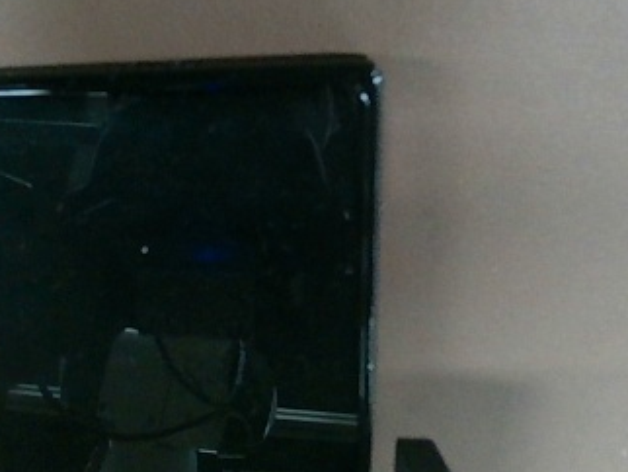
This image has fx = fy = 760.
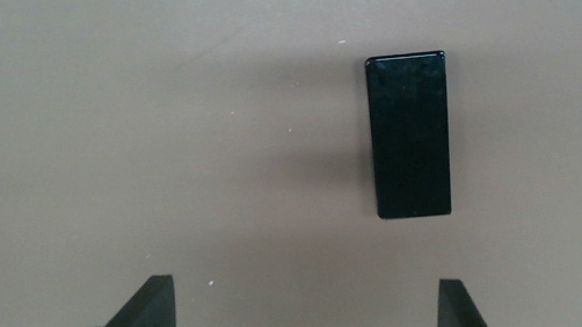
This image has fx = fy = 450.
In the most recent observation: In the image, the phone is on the right.
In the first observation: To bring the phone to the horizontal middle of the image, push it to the right.
